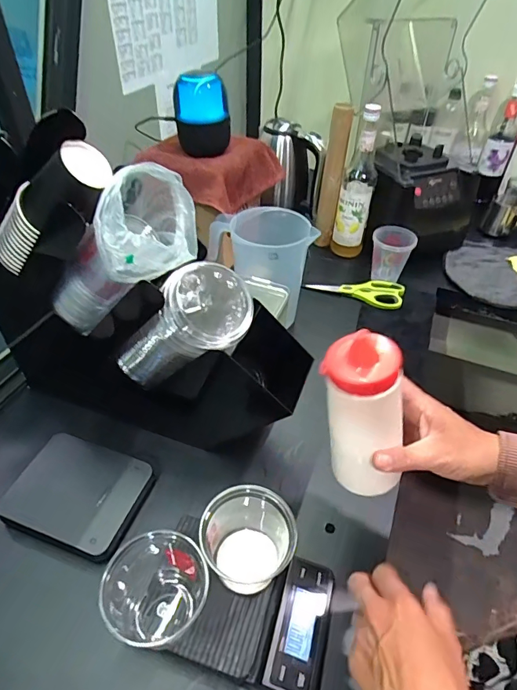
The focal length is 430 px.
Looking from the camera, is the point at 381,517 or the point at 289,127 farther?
the point at 289,127

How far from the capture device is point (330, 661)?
46.1 centimetres

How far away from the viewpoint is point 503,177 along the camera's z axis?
1170 millimetres

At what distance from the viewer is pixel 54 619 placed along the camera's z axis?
494 millimetres

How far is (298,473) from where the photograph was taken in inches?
24.05

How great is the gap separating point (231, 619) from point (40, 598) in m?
0.238

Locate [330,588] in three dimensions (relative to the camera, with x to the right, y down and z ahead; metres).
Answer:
(0.082, 0.281, 0.498)

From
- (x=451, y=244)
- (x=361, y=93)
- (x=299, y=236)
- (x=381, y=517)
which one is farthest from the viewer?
(x=451, y=244)

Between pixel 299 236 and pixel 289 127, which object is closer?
pixel 299 236

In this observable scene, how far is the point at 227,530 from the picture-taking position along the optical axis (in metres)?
0.515

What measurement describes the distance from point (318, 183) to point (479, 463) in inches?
29.65

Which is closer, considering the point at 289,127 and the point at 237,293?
the point at 237,293

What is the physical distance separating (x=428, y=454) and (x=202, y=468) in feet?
1.085

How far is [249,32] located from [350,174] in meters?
0.530

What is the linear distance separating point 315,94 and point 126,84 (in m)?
0.490

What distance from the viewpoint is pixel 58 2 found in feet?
2.025

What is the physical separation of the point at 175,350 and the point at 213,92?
0.480 meters

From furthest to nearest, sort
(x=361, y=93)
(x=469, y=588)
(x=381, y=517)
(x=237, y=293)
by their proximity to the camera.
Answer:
(x=469, y=588) → (x=361, y=93) → (x=381, y=517) → (x=237, y=293)

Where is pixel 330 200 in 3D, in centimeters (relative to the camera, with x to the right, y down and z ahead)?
(16.1, -32.3, 96.7)

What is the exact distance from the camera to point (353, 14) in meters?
0.849

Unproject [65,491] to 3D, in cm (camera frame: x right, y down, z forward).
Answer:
(-24.5, 18.6, 55.0)

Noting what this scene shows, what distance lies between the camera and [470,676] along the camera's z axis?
0.354 metres

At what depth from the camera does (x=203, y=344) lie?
474 millimetres
